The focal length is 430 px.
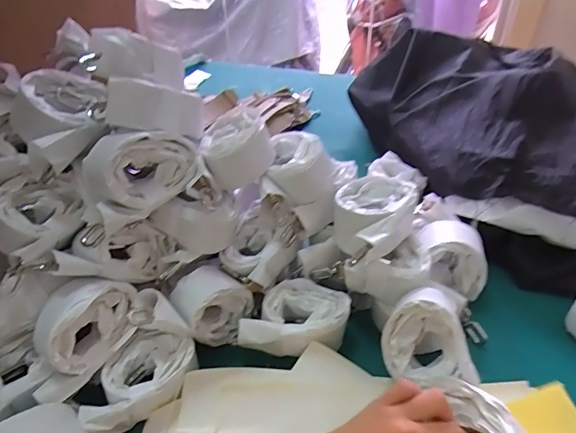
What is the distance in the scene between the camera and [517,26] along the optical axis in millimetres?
1964

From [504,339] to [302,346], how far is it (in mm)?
280

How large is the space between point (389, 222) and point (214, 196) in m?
0.179

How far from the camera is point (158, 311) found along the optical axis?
0.403 meters

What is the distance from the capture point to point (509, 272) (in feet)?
1.780

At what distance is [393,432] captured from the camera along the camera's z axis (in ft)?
1.078

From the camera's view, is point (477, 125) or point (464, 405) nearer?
point (464, 405)

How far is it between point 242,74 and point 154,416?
3.399 feet

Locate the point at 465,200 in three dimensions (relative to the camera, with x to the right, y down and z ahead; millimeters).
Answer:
(242, -22, 583)

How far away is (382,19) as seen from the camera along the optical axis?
8.578ft

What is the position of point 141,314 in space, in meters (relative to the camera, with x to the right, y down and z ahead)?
(-0.140, 0.094, 0.411)

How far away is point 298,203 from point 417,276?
0.146m

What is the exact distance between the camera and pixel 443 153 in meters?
0.636

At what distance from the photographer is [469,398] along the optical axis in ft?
1.164

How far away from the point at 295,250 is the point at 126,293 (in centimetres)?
18.4

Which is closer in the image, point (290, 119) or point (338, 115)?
point (290, 119)

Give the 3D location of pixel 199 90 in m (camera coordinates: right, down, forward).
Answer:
(-0.243, -0.347, 1.179)

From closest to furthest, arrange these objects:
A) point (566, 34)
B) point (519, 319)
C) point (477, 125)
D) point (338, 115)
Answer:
point (519, 319)
point (477, 125)
point (338, 115)
point (566, 34)

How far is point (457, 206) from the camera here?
0.586 meters

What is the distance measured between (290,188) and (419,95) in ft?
1.387

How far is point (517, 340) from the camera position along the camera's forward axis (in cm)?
53.7

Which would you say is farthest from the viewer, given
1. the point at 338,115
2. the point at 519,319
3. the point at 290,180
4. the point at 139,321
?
the point at 338,115

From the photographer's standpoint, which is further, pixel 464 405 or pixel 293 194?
pixel 293 194
